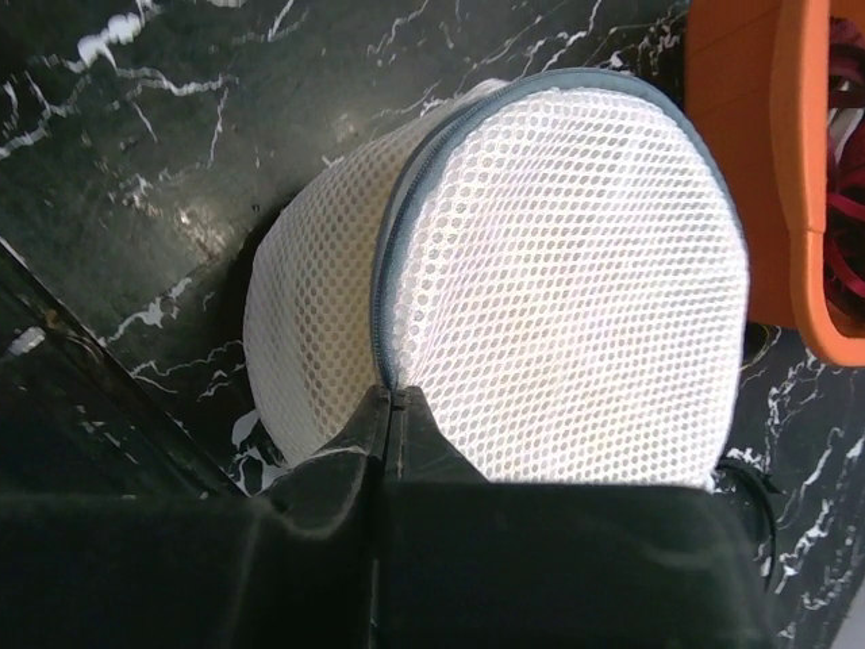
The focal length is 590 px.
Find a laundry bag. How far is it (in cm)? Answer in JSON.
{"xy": [500, 267], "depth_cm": 16.1}
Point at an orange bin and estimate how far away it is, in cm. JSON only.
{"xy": [754, 39], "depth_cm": 33.9}
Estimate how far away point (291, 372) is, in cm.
19.8
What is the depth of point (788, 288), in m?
0.323
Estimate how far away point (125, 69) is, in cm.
23.9
